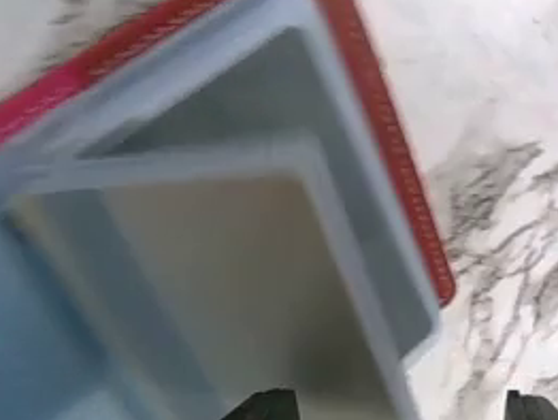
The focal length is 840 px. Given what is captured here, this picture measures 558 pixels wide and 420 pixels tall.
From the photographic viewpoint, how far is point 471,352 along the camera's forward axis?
24.7 centimetres

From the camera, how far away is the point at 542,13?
230 mm

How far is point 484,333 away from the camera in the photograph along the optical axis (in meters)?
0.248

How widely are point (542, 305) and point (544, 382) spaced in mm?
32

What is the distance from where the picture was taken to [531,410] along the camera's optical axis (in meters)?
0.125

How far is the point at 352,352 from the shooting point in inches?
5.88

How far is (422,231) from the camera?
0.218 meters

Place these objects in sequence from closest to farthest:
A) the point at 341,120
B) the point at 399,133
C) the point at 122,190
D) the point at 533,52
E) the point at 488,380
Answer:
the point at 122,190 < the point at 341,120 < the point at 399,133 < the point at 533,52 < the point at 488,380

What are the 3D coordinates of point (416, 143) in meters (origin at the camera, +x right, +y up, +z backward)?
(0.035, 0.017, -0.212)

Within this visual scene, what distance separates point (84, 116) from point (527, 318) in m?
0.164

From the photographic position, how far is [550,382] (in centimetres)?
28.0

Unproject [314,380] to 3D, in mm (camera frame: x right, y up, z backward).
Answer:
(7, -32, -156)

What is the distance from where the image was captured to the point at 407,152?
0.210m

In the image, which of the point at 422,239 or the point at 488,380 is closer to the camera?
the point at 422,239

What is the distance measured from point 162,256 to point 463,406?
13.8cm

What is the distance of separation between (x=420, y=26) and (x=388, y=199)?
4.6 centimetres

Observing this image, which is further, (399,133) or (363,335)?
(399,133)

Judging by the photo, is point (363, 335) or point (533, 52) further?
point (533, 52)

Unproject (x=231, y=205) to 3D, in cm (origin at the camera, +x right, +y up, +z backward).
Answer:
(-0.7, 0.0, -13.8)

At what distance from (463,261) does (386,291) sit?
4.9 centimetres

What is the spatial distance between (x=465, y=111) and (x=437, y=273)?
0.044 m

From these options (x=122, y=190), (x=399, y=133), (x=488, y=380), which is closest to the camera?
(x=122, y=190)

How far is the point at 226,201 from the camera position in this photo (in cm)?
13.8
